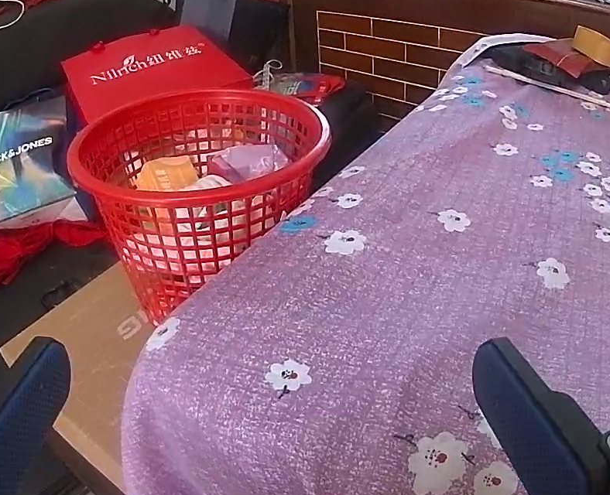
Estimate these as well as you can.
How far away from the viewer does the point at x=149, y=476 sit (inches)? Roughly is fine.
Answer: 10in.
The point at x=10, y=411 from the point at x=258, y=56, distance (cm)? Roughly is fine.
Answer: 133cm.
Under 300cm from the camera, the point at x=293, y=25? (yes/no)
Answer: Yes.
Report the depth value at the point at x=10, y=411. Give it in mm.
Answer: 74mm.
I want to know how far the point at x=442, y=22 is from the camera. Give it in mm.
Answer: 994mm.
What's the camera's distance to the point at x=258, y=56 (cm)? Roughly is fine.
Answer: 127cm.
